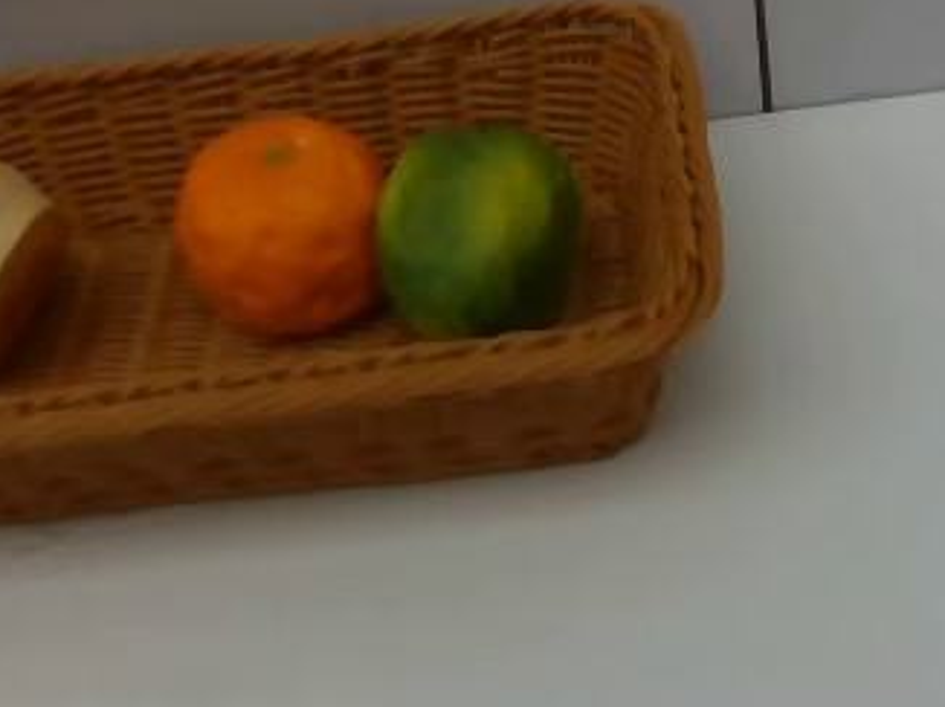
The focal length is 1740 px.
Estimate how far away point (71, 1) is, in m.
0.66
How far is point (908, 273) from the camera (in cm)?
60.7
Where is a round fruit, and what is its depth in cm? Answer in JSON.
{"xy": [273, 215], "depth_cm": 56.6}
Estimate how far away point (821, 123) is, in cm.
67.5
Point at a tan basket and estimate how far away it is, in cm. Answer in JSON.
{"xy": [134, 404], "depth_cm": 50.1}
